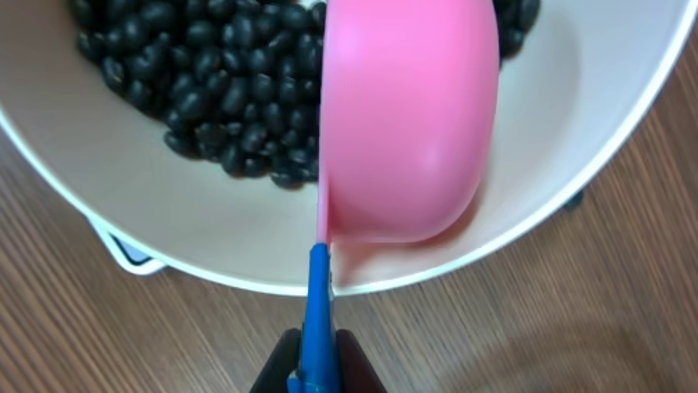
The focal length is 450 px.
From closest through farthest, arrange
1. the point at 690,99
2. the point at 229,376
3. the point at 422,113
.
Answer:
the point at 422,113
the point at 690,99
the point at 229,376

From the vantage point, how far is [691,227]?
0.22 meters

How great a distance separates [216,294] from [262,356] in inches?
1.56

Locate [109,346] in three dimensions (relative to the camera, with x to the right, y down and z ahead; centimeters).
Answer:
(-12.4, 7.8, 22.7)

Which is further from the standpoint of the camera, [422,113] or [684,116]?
[684,116]

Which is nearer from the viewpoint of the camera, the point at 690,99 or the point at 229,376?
the point at 690,99

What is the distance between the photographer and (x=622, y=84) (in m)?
0.11

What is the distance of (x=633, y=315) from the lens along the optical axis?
0.23m

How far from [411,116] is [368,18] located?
22 mm

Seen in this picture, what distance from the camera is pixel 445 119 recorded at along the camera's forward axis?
0.306 feet

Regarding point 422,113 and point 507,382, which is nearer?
point 422,113

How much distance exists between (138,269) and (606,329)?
22.4cm

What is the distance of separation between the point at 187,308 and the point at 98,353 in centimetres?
5.6

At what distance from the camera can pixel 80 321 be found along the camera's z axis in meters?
0.22

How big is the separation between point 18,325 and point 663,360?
326 mm

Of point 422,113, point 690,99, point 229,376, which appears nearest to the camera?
point 422,113

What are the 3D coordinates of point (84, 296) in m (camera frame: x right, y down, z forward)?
(-0.134, 0.051, 0.221)

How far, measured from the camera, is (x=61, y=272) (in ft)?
0.71

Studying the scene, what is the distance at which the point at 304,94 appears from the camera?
0.16 metres

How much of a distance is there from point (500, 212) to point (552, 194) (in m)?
0.01

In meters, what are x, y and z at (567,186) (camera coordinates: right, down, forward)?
(0.048, -0.002, 0.103)

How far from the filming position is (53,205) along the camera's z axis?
0.21m

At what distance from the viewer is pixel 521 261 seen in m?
0.22
